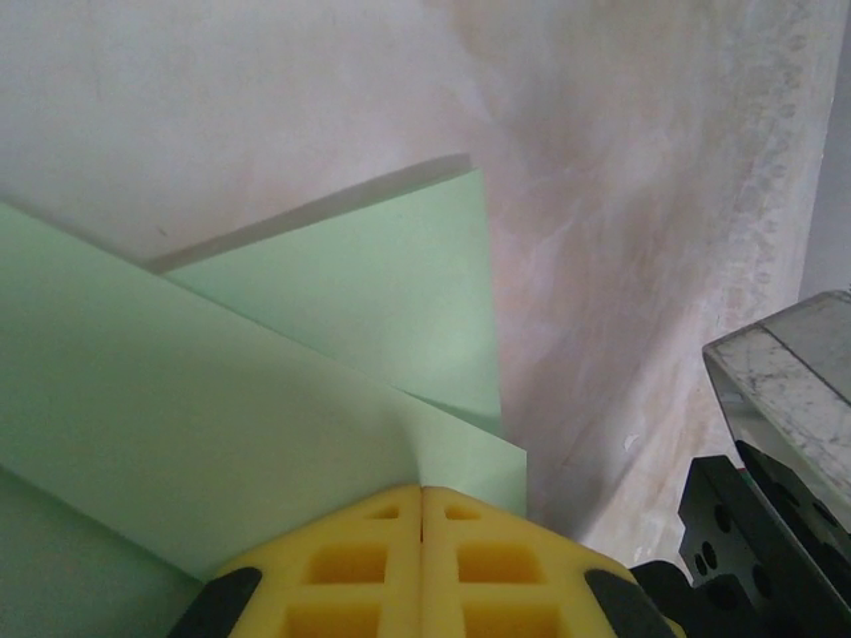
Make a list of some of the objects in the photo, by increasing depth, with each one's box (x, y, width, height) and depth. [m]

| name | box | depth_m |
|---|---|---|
| green paper sheet | [0, 206, 525, 372] | 0.060 |
| gray marble block | [703, 292, 148, 237] | 0.075 |
| green paper sheet | [166, 171, 335, 264] | 0.085 |

